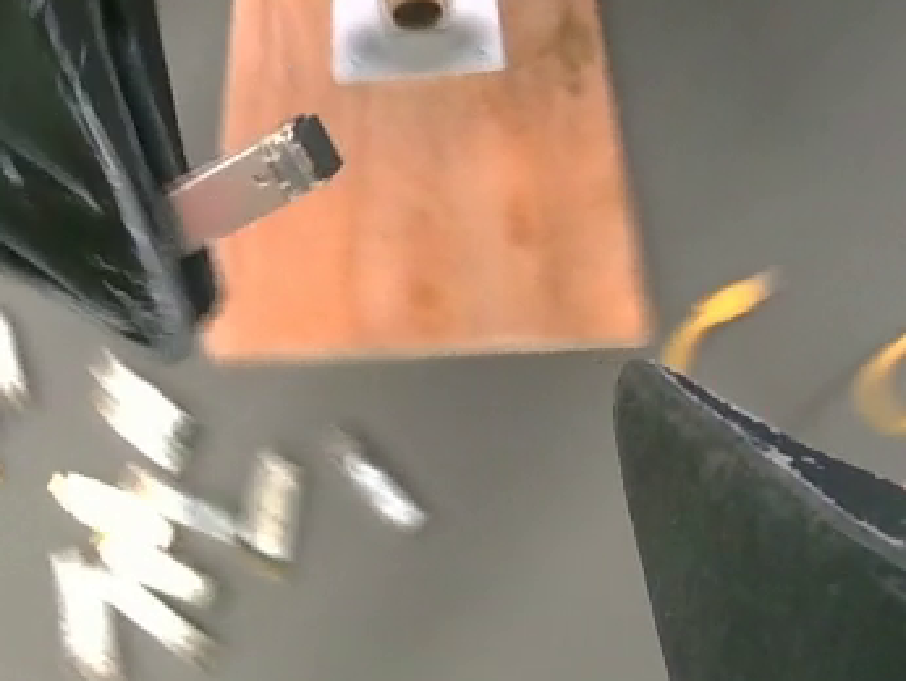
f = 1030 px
TCP advance needed to reach the silver bar at <291, 161> (metres)	0.06
the brown board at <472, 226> left or right of hand	right
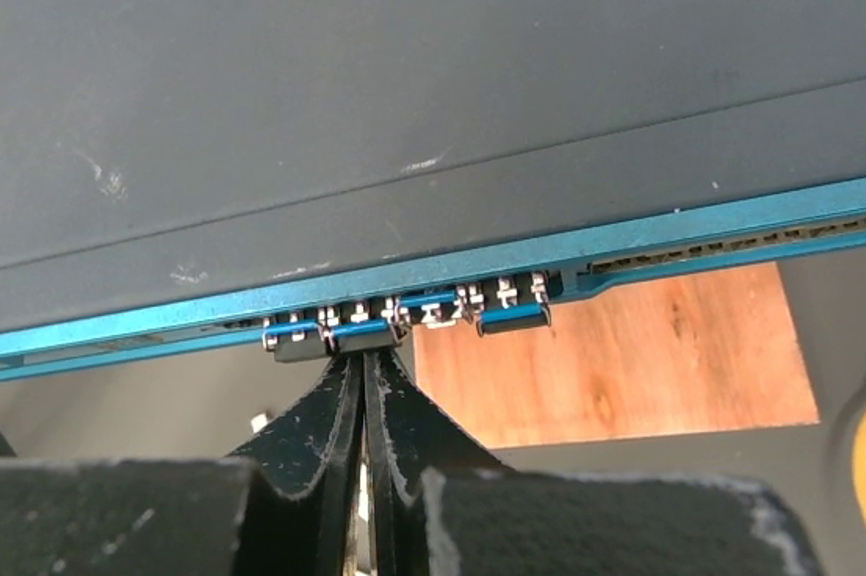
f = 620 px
TCP advance needed to reach the brown board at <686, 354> (metres)	0.10
the brown board left or right of hand	right
